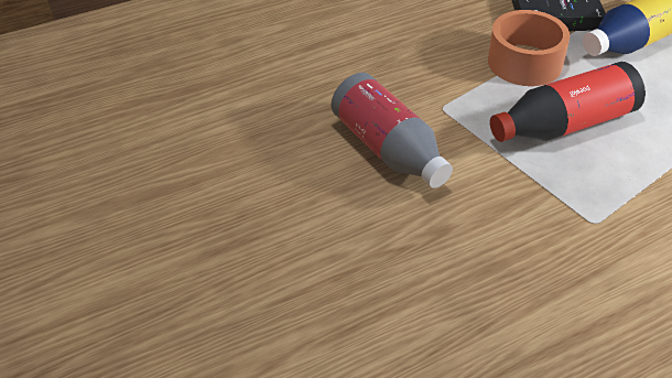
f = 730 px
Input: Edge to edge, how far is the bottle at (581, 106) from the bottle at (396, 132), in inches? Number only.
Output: 3
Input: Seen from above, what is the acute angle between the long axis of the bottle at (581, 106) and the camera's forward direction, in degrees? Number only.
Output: 69
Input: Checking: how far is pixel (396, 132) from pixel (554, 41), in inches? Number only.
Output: 11
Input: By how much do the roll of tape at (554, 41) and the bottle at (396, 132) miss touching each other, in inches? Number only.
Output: 6
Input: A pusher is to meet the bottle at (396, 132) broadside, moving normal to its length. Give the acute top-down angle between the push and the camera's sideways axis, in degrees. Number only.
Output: 33
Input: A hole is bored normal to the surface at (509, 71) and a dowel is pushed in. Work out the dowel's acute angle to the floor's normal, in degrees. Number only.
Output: 90
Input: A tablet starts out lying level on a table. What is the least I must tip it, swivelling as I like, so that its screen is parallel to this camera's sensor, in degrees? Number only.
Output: 42
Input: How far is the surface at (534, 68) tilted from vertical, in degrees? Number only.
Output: 0
